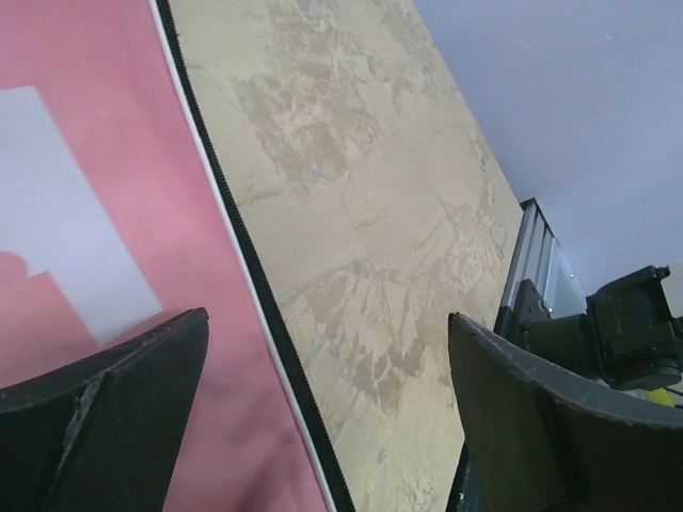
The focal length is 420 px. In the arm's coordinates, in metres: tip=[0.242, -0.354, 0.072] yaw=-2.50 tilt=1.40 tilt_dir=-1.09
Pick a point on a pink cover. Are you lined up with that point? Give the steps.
Pink cover: pixel (83, 61)
Going straight down, the gripper lands at: (229, 361)
Offset right in the image ≈ -0.095 m
Offset up in the image ≈ 0.087 m
Image right, in the arm's axes = (cos(yaw), sin(yaw)) = (cos(-2.50), sin(-2.50)) = (-0.801, -0.598)
Image up, in the arm's axes = (-sin(yaw), cos(yaw)) = (0.598, -0.801)
Move = offset right × image right + offset up × image up = -0.095 × (-0.801, -0.598) + 0.087 × (0.598, -0.801) = (0.128, -0.013) m
New position = tip + move = (0.242, -0.354) + (0.128, -0.013) = (0.370, -0.367) m
Length of the move = √(0.128² + (-0.013)²) = 0.129 m
Lined up (within 0.02 m)? 0.129 ≥ 0.02, so no
